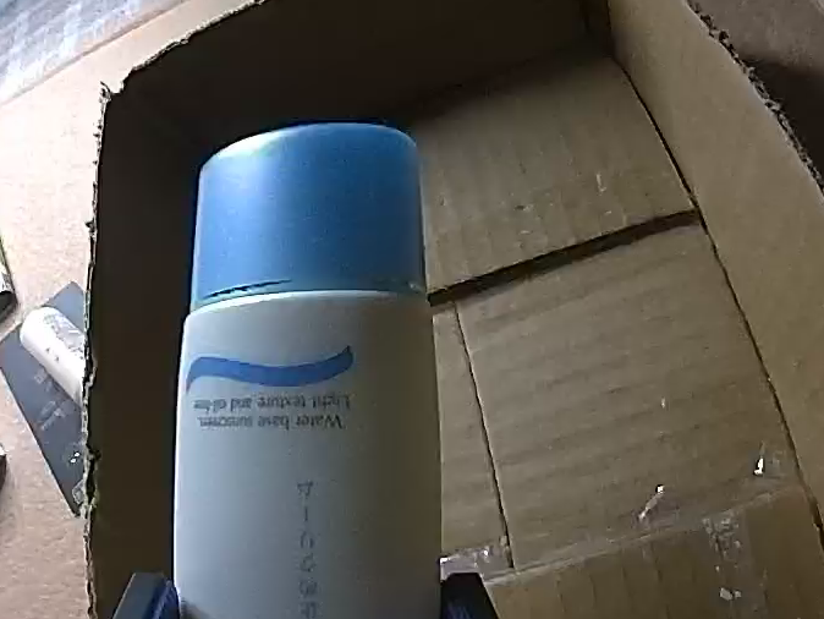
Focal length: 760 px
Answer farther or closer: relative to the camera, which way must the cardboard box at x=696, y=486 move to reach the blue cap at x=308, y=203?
Closer.
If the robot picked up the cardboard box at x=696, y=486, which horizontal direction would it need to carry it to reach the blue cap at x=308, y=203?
Left.
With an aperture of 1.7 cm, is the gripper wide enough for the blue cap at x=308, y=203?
No.
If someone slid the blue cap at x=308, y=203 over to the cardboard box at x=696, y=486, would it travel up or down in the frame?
Down.
